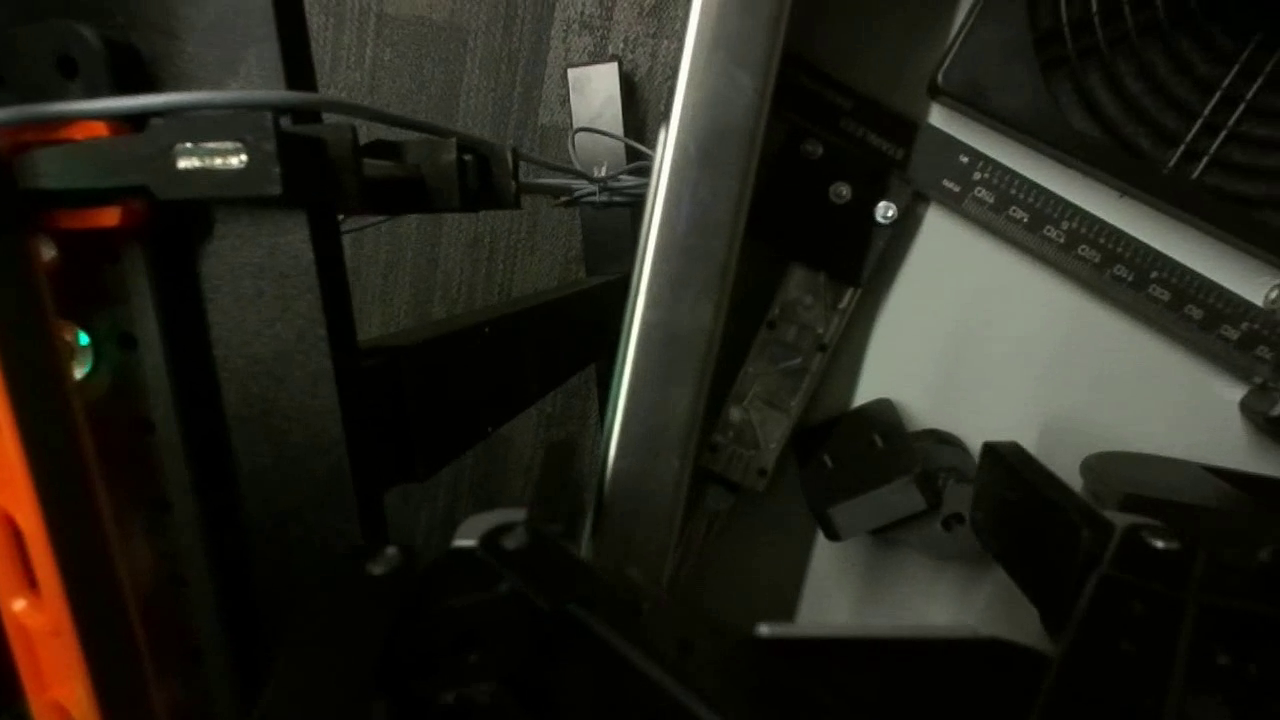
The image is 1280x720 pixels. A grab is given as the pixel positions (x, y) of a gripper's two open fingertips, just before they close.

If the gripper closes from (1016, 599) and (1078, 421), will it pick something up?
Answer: No

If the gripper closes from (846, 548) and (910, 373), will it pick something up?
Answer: Yes

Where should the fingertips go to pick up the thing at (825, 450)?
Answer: [[848, 548], [910, 374]]

